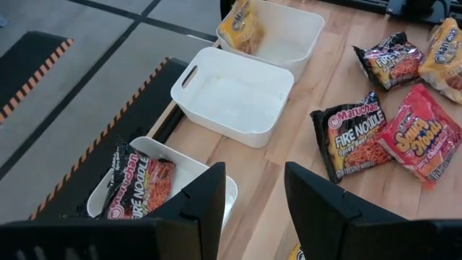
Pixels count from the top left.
> Imagine wiping the image blank with a sideways stroke beginning at the left border. Does the dark Maruchan packet at column 349, row 123 vanish ahead of the centre point?
No
> From the camera's view, which of the two is not the leftmost: the dark Maruchan packet at column 349, row 123 or the yellow Maruchan packet at column 241, row 31?
The dark Maruchan packet
> Viewed upside down, would the yellow Maruchan packet at column 241, row 31 look lower in the photo than the dark Maruchan packet at column 349, row 123?
Yes
